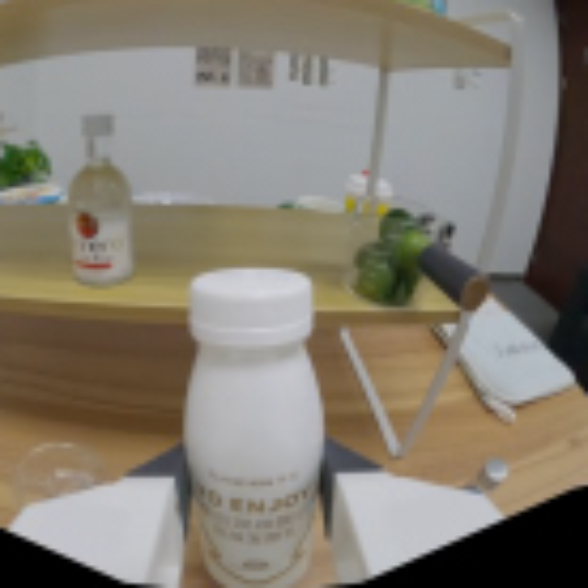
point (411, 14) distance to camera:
13.6 cm
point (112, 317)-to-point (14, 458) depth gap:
3.8 cm
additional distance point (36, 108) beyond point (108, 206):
132.0 cm
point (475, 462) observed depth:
30.6 cm
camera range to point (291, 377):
10.0 cm
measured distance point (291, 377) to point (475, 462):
31.1 cm
